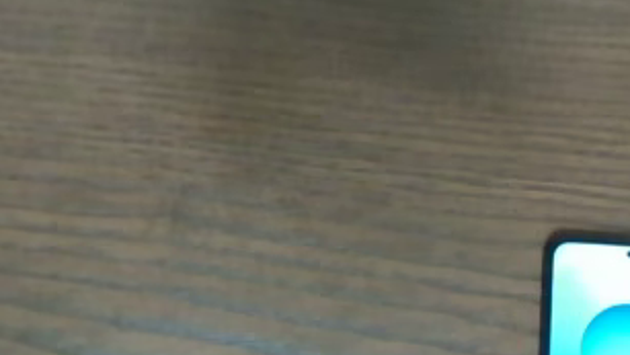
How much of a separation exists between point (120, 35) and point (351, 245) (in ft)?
0.459

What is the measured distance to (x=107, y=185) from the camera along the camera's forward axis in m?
0.294

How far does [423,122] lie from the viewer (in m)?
0.308

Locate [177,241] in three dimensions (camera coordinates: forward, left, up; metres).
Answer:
(0.292, 0.060, -0.028)

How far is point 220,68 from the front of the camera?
0.305m

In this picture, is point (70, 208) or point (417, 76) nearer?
point (70, 208)

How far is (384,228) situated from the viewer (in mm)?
299

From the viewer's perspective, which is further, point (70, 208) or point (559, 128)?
point (559, 128)

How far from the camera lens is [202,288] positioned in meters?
0.289

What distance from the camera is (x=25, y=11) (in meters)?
0.303

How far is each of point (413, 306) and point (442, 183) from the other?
5.7cm

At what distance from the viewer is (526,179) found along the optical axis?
307 millimetres

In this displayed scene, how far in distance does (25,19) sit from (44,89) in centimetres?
3.3

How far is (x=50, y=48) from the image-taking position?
0.989 feet

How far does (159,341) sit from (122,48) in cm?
13.1

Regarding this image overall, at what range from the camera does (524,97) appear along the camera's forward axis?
0.313 m

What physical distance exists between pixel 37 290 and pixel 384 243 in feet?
0.498

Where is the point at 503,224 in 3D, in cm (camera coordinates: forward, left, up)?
(30.3, -8.6, -2.2)

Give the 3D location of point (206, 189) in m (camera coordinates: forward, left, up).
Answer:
(0.296, 0.048, -0.006)

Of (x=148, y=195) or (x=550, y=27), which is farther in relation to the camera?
(x=550, y=27)

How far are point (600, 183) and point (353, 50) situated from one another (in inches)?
5.14
